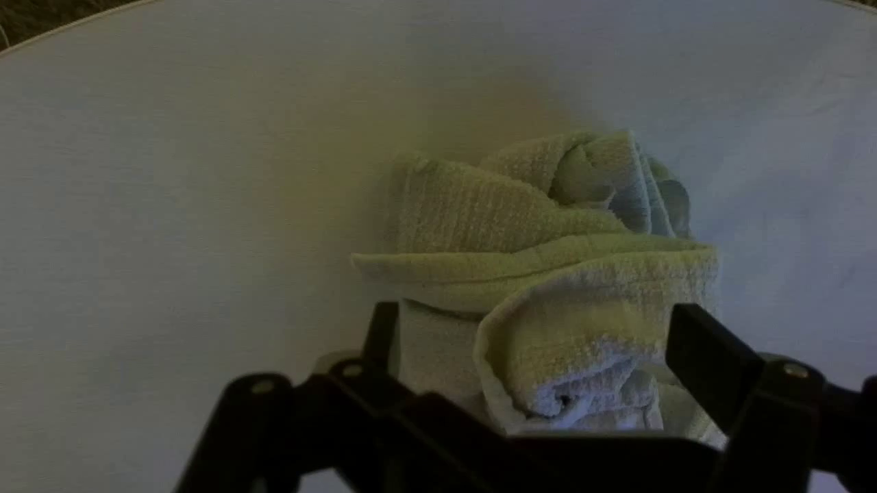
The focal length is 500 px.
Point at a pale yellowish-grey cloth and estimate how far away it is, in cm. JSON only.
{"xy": [540, 266], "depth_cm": 22.1}
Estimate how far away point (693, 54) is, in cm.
23.9
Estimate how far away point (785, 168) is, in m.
0.25
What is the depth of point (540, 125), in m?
0.25
